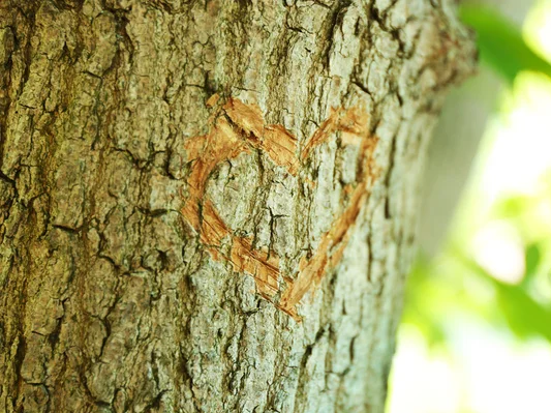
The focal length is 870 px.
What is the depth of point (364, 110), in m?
0.492
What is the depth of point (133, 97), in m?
0.455
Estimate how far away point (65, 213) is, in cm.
45.5
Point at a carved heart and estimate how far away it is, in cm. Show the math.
Location: (281, 150)
Edges: (256, 107), (281, 310)
Size in the image = sqrt((281 - 256)^2 + (310 - 107)^2) = 205 px
Physical size ≈ 11.0 cm
Distance from the camera = focal length * physical size / size in the image = 870 * 11.0 / 205 = 46.7 cm
